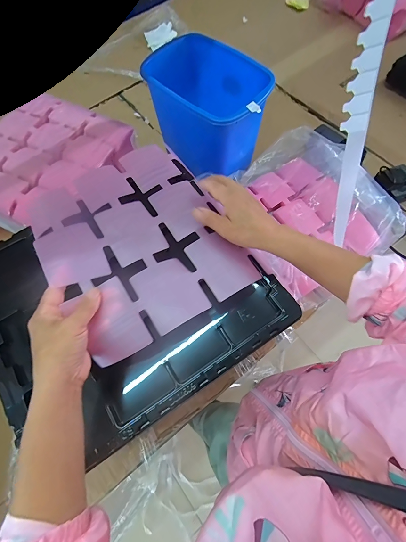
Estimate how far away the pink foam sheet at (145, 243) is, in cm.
36.6
